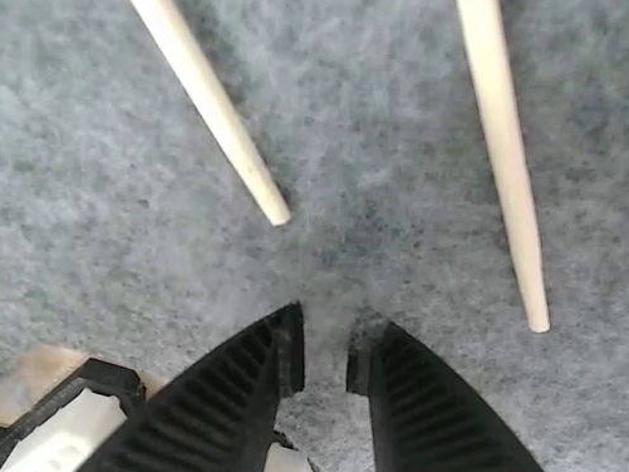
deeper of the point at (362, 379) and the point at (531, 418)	point at (531, 418)
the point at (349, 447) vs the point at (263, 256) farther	point at (349, 447)
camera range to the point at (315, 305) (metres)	0.135
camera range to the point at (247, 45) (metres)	0.100
